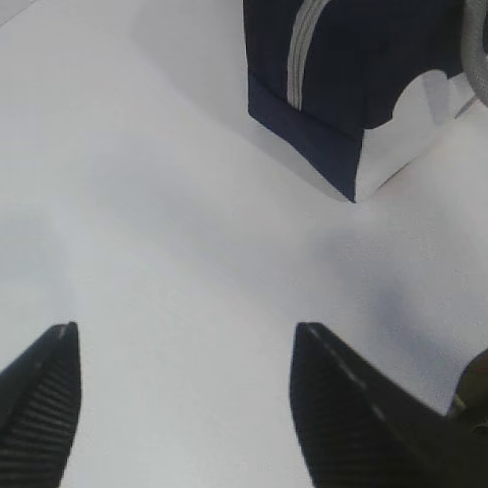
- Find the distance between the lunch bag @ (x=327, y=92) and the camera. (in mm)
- That's 340 mm.
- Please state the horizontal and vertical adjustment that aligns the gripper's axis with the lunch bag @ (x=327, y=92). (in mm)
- Adjust 98 mm right and 41 mm up.
